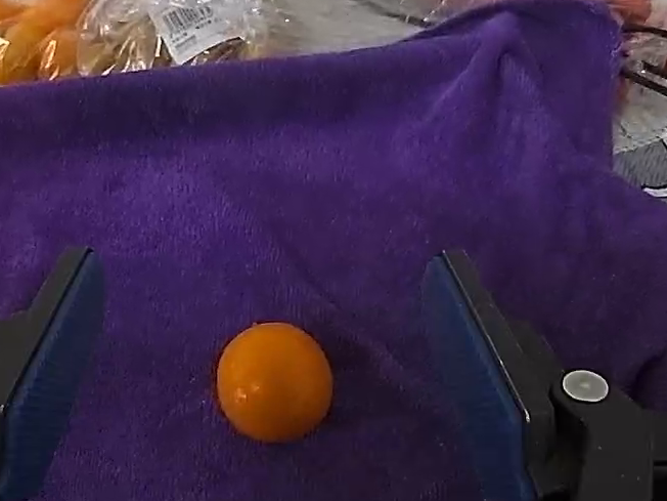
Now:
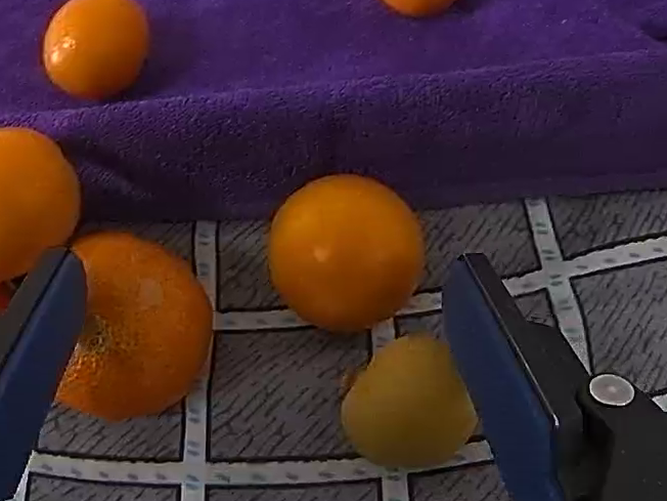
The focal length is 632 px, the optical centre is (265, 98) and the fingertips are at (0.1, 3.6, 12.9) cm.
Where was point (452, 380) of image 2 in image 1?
out of view
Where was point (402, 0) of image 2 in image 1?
[253, 427]
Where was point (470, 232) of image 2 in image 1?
out of view
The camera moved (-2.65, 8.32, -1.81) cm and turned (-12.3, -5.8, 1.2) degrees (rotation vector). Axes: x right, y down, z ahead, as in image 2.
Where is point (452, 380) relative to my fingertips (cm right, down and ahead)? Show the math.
Match in image 1: out of view, so can't triangulate
Depth ~ 10.6 cm
Right of the camera ~ 3.5 cm
Down from the camera ~ 5.3 cm
Offset = (right, down, depth) - fingertips = (3.5, 5.3, 10.6) - (0.1, 3.6, 12.9) = (3.4, 1.7, -2.3) cm
If I closed now, would that point be between the fingertips? maybe
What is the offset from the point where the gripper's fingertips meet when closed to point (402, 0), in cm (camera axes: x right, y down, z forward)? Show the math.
Match in image 1: (253, 427)
Lens distortion: too large to triangulate
Depth ~ 18.6 cm
Right of the camera = (x - centre x) * depth / focal length = (402 - 265) * 18.6 / 632 = 4.0 cm
Down from the camera = (y - centre y) * depth / focal length = (0 - 98) * 18.6 / 632 = -2.9 cm
Offset = (right, down, depth) - fingertips = (4.0, -2.9, 18.6) - (0.1, 3.6, 12.9) = (3.9, -6.5, 5.7) cm
If I closed now, would that point be between the fingertips? no
